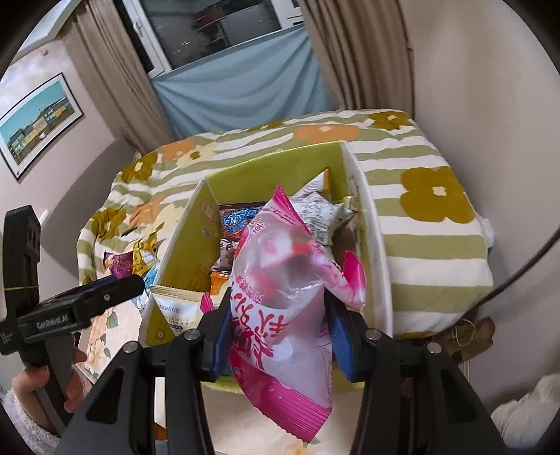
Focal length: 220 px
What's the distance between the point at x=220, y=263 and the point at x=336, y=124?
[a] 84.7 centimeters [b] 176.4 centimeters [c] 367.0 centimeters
a
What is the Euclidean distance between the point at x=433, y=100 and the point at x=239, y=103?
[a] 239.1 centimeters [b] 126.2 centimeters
b
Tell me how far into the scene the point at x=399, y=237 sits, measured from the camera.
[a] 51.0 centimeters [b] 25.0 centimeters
a
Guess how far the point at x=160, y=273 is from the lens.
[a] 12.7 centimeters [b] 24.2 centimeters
b
